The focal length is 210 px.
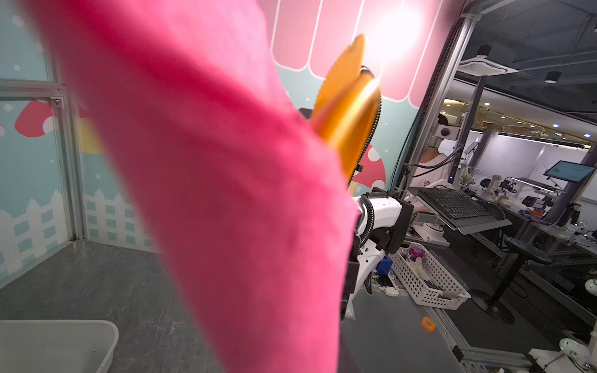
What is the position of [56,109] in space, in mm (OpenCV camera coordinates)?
(-667, -179, 563)

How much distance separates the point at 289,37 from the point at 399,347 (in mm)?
869

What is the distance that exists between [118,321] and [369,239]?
2.024 ft

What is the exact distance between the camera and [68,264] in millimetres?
585

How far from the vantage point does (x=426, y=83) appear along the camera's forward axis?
24.39 inches

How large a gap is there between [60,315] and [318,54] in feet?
2.809

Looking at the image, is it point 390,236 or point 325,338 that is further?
point 390,236

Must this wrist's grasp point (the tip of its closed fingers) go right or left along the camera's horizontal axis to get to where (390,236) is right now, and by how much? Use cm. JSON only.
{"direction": "right", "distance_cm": 19.4}

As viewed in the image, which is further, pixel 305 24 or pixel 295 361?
pixel 305 24

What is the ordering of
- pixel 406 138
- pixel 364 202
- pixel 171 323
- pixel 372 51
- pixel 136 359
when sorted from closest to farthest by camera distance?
pixel 364 202 < pixel 136 359 < pixel 171 323 < pixel 372 51 < pixel 406 138

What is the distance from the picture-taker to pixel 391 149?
67.7 cm

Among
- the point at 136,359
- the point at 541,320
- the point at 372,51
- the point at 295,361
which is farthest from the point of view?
the point at 541,320

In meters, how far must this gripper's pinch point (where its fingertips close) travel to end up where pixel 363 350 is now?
0.631

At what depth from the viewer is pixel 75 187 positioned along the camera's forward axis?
642 mm

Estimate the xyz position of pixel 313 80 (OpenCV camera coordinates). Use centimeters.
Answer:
(3.2, -26.5, 59.6)

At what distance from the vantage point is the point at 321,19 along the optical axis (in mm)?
550

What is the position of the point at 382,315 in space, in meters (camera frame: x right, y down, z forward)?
(0.263, 0.418, 0.687)

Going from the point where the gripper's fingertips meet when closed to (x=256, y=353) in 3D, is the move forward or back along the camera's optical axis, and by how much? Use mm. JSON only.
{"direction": "back", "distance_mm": 27}

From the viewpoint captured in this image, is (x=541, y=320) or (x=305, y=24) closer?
(x=305, y=24)

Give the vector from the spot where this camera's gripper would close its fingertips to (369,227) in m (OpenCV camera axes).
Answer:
(0.122, 0.029, 0.283)

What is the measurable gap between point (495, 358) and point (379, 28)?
3.153 feet

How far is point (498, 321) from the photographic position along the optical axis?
190.1cm

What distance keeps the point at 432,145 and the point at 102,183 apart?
1046 millimetres

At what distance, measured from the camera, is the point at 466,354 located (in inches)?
24.00

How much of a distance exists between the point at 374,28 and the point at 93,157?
89.4cm

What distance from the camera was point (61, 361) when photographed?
0.405 metres

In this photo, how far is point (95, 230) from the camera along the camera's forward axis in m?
0.711
